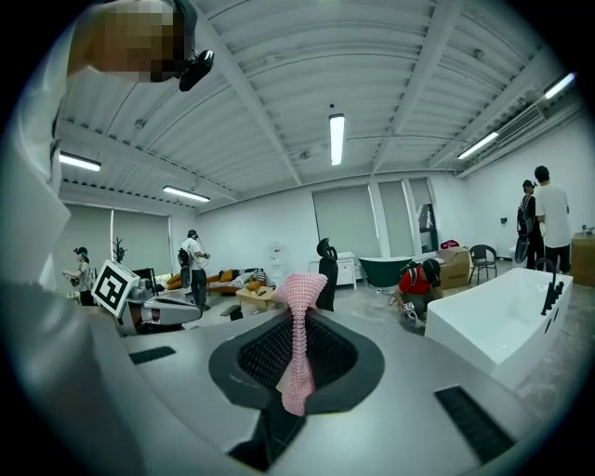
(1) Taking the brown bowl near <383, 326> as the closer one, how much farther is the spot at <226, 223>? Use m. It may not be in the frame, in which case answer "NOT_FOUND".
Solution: NOT_FOUND
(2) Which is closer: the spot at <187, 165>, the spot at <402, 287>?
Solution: The spot at <402, 287>
